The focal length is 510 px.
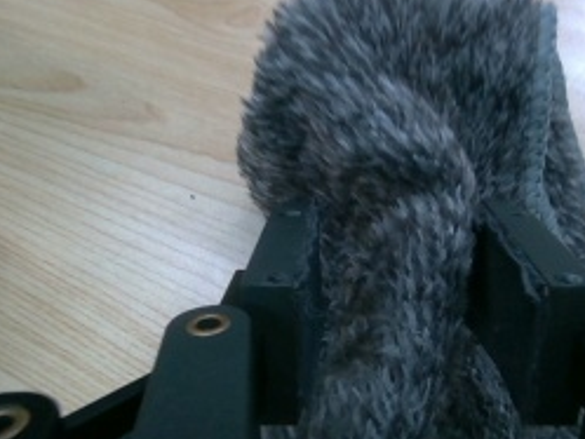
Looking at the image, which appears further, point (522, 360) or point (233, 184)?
point (233, 184)

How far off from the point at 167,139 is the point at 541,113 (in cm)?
12.6

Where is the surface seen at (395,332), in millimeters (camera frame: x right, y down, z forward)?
(17, 18, 82)

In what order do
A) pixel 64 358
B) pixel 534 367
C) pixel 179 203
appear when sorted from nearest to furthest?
pixel 534 367 < pixel 64 358 < pixel 179 203

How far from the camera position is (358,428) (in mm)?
78

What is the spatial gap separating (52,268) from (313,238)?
0.357 ft

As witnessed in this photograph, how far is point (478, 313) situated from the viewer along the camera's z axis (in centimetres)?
8.6

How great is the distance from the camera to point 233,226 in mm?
164

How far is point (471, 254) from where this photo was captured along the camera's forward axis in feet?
0.282

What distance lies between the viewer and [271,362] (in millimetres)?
74

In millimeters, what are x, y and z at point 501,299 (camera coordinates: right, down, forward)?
(33, 13, 77)

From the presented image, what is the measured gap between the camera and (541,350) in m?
0.068

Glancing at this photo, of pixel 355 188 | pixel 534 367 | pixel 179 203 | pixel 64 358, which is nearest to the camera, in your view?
pixel 534 367

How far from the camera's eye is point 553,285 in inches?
2.58

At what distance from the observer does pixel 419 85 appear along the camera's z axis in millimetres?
96

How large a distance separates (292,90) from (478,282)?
50mm

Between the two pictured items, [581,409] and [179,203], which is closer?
[581,409]

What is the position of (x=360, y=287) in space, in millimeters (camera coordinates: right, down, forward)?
(12, 12, 89)

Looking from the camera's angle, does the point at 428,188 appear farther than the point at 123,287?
No

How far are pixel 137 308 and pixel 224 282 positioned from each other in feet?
0.085

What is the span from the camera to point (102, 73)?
0.207 metres

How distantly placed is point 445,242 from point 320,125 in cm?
3.2
